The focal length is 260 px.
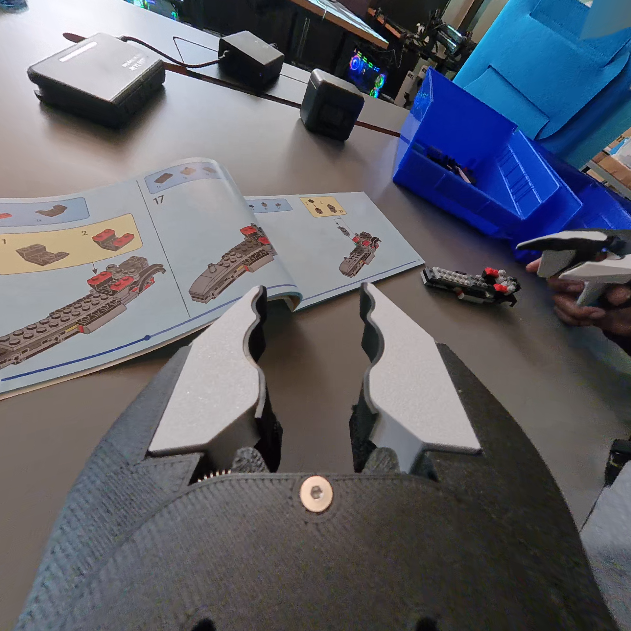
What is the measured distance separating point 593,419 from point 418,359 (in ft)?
1.118

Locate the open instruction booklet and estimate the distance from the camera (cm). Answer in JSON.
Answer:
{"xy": [164, 259], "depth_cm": 16.6}

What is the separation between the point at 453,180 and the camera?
1.210 ft

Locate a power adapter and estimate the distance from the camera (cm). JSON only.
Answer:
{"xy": [249, 56], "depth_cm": 37.7}

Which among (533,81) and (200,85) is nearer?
(200,85)

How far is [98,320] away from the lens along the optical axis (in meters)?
0.145

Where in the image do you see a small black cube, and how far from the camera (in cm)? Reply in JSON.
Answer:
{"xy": [331, 101], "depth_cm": 35.8}

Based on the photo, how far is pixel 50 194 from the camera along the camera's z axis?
0.175m

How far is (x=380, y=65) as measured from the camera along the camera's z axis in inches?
110.60

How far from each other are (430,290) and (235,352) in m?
0.256

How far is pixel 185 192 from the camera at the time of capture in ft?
0.597

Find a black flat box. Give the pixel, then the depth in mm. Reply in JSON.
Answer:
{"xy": [95, 75], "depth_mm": 224}

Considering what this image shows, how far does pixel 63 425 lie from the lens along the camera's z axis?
0.388ft

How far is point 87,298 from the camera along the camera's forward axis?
0.149m

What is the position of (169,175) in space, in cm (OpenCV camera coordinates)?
(-10.3, -9.8, 18.7)

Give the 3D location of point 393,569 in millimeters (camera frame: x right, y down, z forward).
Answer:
(12, 40, 41)

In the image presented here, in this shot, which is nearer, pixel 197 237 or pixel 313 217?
pixel 197 237

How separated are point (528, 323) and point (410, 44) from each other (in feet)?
11.970

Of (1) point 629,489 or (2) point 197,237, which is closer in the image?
(2) point 197,237

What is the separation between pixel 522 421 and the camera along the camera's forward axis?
0.778 ft

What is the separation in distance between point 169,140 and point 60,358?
8.83 inches
